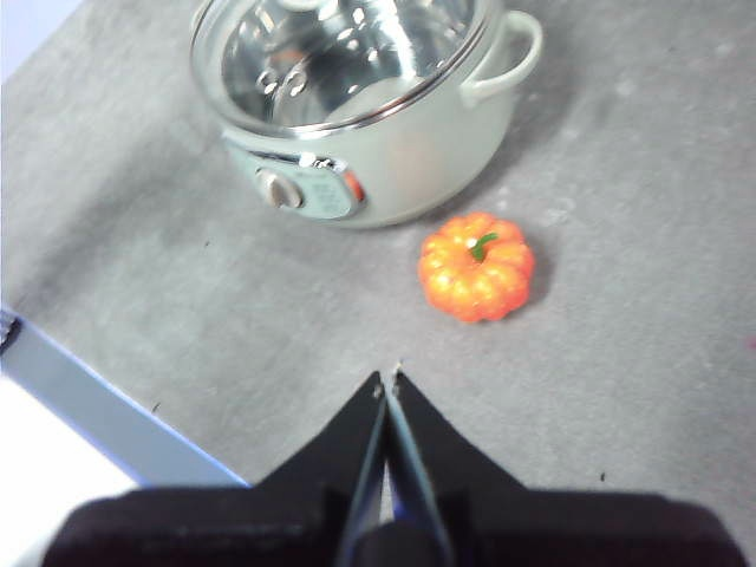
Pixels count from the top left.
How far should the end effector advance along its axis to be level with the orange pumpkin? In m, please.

0.24 metres.

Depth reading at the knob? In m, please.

0.40 metres.

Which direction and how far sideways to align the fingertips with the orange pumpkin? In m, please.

Right by 0.06 metres.

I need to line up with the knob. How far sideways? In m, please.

Left by 0.08 metres.

